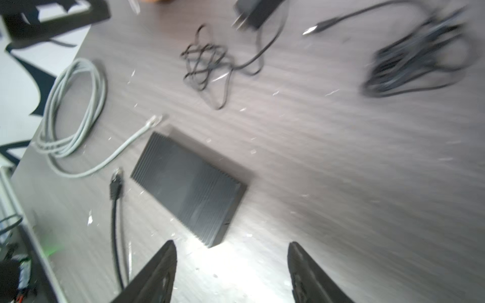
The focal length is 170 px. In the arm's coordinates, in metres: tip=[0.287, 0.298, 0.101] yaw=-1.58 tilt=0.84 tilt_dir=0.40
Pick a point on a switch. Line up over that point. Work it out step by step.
Switch: at (189, 186)
Where the gripper would land: (265, 229)
Error right in the image: about -0.076 m
Error up in the image: about 0.041 m
Image right, in the arm's axes = (cos(yaw), sin(yaw)) = (cos(-1.58), sin(-1.58)) = (-0.009, -1.000)
Image up, in the arm's axes = (-sin(yaw), cos(yaw)) = (1.000, -0.009)
Move = error right * image right + error up * image up = -0.076 * (-0.009, -1.000) + 0.041 * (1.000, -0.009) = (0.042, 0.076) m
Goal = tip + move = (0.287, 0.298) + (0.042, 0.076) = (0.329, 0.374) m
Length of the move = sqrt(0.042^2 + 0.076^2) = 0.087 m
Lined up before moving (within 0.02 m)? 0.087 >= 0.02, so no
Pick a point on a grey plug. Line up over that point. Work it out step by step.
Grey plug: at (156, 120)
Where the gripper would land: (265, 229)
Error right in the image: about -0.161 m
Error up in the image: about 0.143 m
Image right, in the arm's axes = (cos(yaw), sin(yaw)) = (cos(-1.58), sin(-1.58)) = (-0.009, -1.000)
Image up, in the arm's axes = (-sin(yaw), cos(yaw)) = (1.000, -0.009)
Move = error right * image right + error up * image up = -0.161 * (-0.009, -1.000) + 0.143 * (1.000, -0.009) = (0.144, 0.160) m
Goal = tip + move = (0.287, 0.298) + (0.144, 0.160) = (0.431, 0.458) m
Length of the move = sqrt(0.144^2 + 0.160^2) = 0.215 m
Lined up before moving (within 0.02 m)? 0.215 >= 0.02, so no
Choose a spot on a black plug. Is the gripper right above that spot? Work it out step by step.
Black plug: at (117, 181)
Where the gripper would land: (265, 229)
Error right in the image: about -0.221 m
Error up in the image: about 0.057 m
Image right, in the arm's axes = (cos(yaw), sin(yaw)) = (cos(-1.58), sin(-1.58)) = (-0.009, -1.000)
Image up, in the arm's axes = (-sin(yaw), cos(yaw)) = (1.000, -0.009)
Move = error right * image right + error up * image up = -0.221 * (-0.009, -1.000) + 0.057 * (1.000, -0.009) = (0.059, 0.220) m
Goal = tip + move = (0.287, 0.298) + (0.059, 0.220) = (0.346, 0.518) m
Length of the move = sqrt(0.059^2 + 0.220^2) = 0.228 m
Lined up (within 0.02 m)? 0.228 >= 0.02, so no
